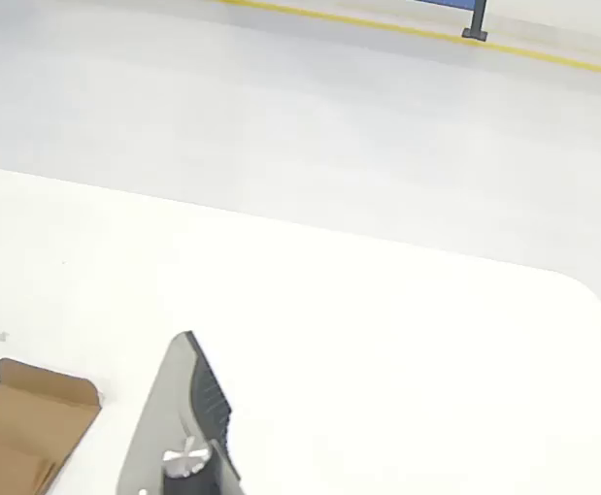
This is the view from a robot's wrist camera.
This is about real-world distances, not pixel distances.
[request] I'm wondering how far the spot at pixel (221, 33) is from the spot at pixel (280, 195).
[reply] 151.0 cm
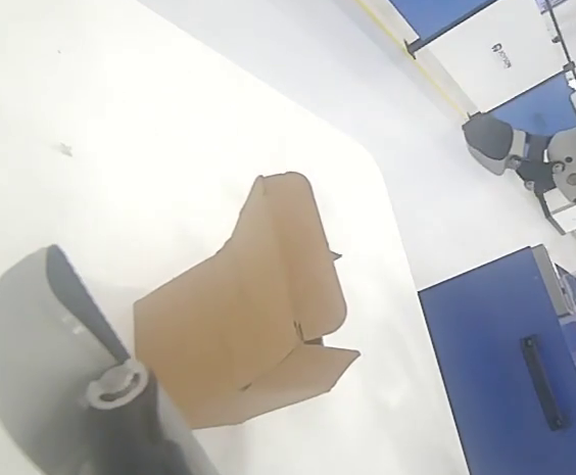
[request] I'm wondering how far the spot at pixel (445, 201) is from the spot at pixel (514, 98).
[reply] 199.1 cm
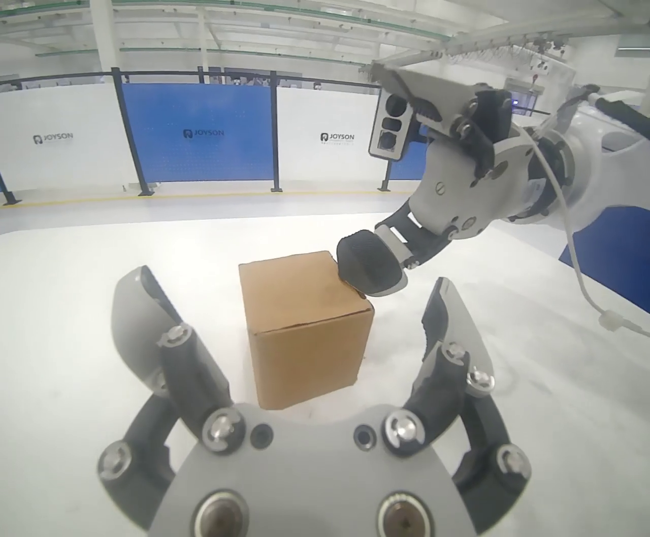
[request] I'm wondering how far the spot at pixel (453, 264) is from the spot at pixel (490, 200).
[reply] 25.8 cm
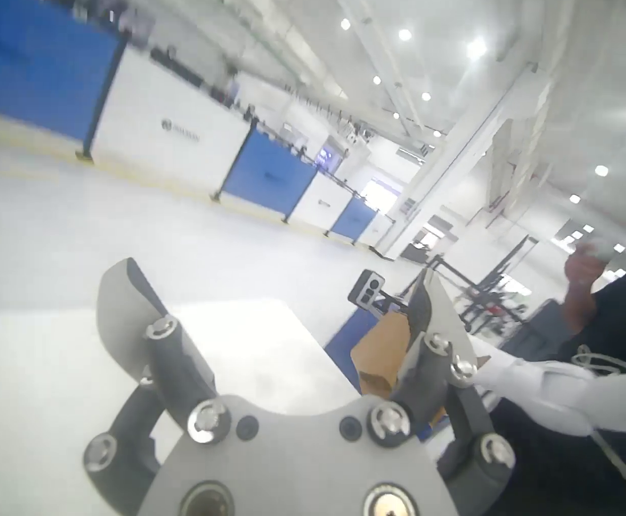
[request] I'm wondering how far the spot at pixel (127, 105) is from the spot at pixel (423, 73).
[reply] 553.5 cm
